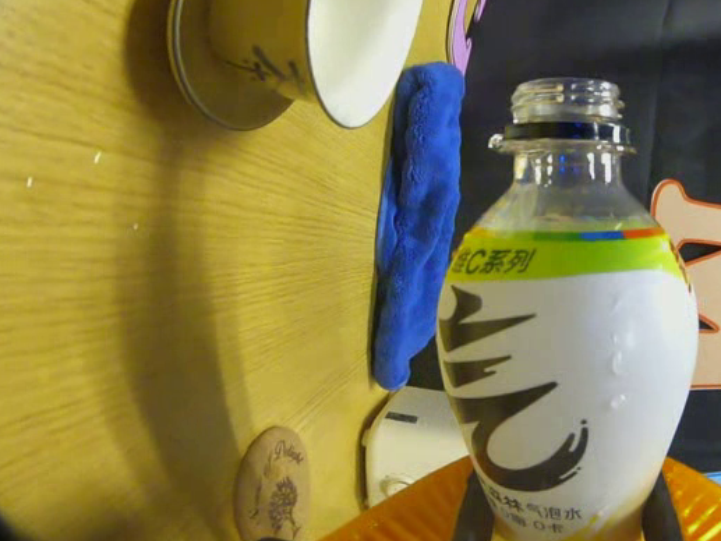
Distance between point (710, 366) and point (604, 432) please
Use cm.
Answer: around 68.3 centimetres
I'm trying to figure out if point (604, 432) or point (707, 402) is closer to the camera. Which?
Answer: point (604, 432)
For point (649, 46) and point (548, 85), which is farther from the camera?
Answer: point (649, 46)
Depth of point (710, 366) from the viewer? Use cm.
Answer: around 53.1 centimetres
